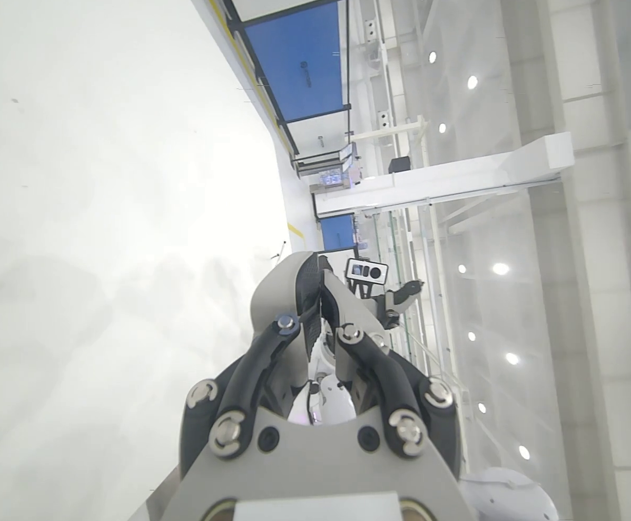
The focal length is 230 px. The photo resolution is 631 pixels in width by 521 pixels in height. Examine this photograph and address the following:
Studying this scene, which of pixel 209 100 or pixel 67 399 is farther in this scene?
pixel 209 100

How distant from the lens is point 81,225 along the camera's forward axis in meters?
0.157

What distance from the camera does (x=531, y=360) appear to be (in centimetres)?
312.2

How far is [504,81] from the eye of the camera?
301.7 centimetres

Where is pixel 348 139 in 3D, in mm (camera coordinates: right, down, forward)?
(409, -1481, 2857)

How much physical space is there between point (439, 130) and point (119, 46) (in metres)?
4.841

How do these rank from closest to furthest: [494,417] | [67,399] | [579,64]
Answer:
[67,399]
[579,64]
[494,417]

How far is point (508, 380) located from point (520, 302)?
1.218 meters

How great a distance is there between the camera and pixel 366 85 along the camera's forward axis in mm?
4203

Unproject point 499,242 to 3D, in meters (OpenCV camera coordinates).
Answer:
(2.661, -0.270, 3.374)

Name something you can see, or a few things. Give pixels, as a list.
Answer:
- zip tie (279,254)

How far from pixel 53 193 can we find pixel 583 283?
389.5 centimetres

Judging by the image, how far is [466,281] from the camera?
3967mm

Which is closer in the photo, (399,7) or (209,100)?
(209,100)

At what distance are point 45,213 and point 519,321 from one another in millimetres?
4376

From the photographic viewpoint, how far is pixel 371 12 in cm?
389.0

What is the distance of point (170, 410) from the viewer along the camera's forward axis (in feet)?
0.696

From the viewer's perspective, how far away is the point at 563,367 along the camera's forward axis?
283.3cm
